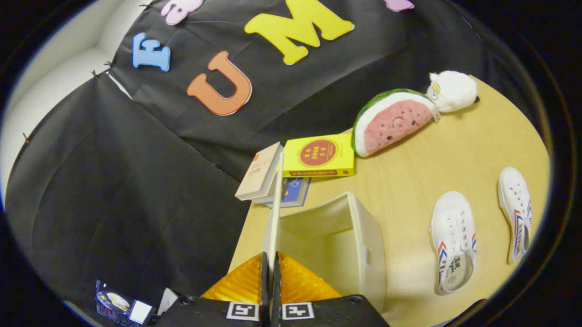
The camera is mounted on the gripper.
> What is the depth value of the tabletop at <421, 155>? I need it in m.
Around 0.422 meters.
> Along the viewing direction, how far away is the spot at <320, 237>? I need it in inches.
About 15.9 inches.
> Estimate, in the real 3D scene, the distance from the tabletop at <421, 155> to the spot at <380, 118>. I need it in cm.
~16.6 centimeters
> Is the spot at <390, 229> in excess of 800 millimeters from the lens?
no
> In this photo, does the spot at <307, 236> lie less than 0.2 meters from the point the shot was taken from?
no
